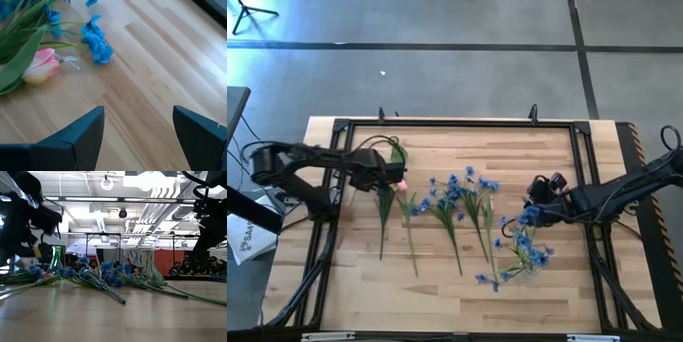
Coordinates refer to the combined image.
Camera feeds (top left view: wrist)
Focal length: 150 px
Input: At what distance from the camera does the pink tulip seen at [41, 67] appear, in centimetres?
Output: 17.3 cm
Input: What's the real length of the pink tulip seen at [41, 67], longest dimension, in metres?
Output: 0.047 m
